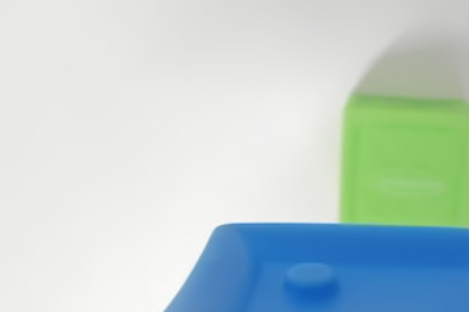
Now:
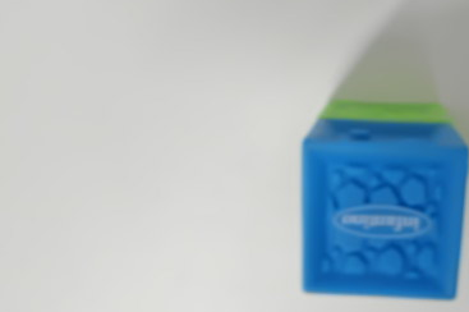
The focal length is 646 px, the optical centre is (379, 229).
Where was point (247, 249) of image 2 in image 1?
hidden
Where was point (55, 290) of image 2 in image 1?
[57, 282]
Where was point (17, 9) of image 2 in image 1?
out of view
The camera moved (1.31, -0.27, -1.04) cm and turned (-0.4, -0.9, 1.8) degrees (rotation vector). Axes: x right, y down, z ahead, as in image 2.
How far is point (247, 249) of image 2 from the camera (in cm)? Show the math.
Match in image 1: hidden, so can't triangulate
Depth ≈ 32.5 cm
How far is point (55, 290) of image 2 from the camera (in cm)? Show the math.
Match in image 1: (57, 282)
Lens distortion: small
Corrected for the turn = (57, 282) rotated by (0.4, 0.9, -1.8) degrees = (71, 287)
Disparity in x = 71 − 55 = 16 px
Pixels from centre = 71 − 379 = -308 px
Depth = (focal length × move right − pixels from centre × move ahead) ÷ disparity = (646 × 1.31 − (-308) × (-1.04)) ÷ 16 = (846.26 − 320.32) ÷ 16 = 525.94 ÷ 16 = 32.9 cm
